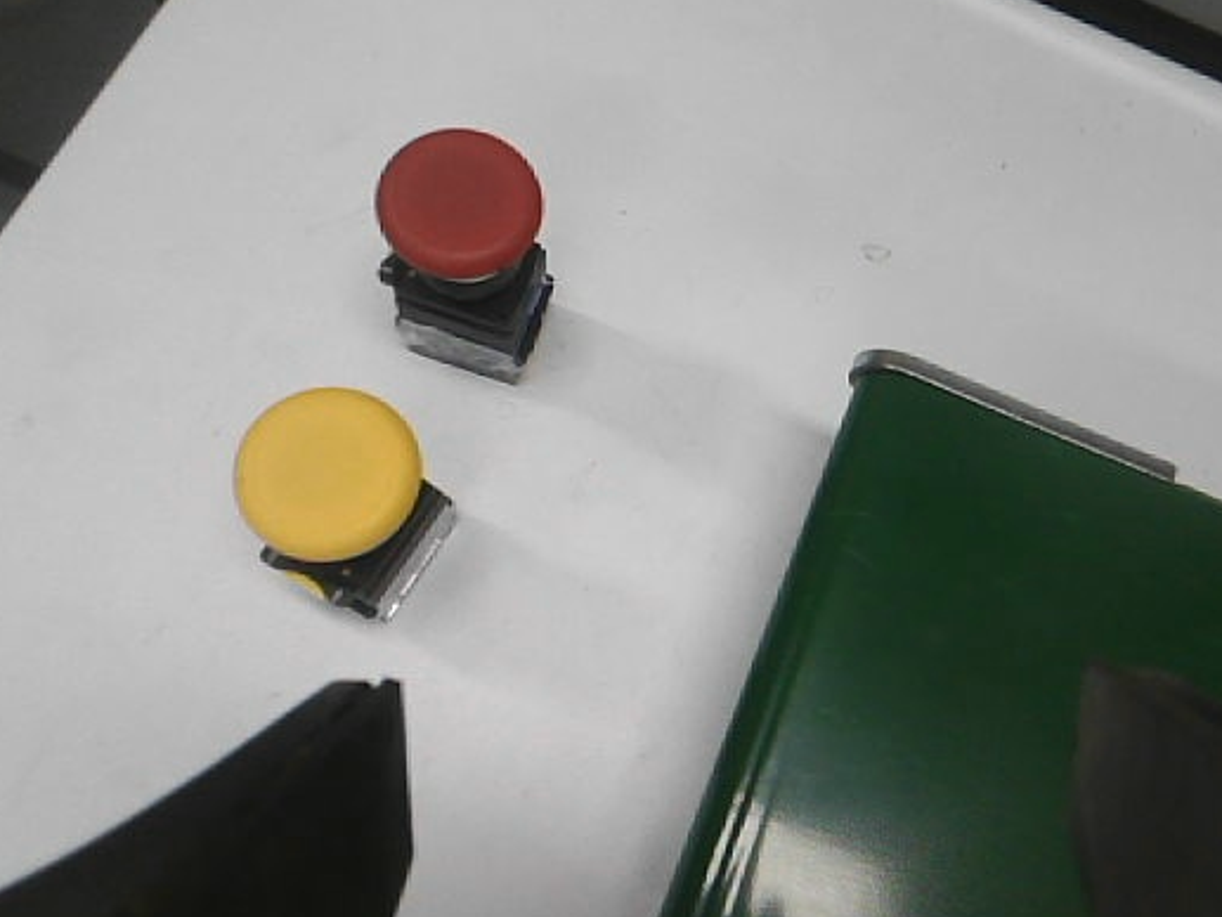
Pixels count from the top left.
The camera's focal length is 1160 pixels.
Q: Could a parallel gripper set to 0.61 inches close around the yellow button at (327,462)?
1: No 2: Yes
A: 1
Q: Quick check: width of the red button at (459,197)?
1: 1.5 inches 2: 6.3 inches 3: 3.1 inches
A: 1
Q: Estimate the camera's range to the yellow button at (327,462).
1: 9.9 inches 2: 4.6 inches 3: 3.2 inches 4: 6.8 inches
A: 1
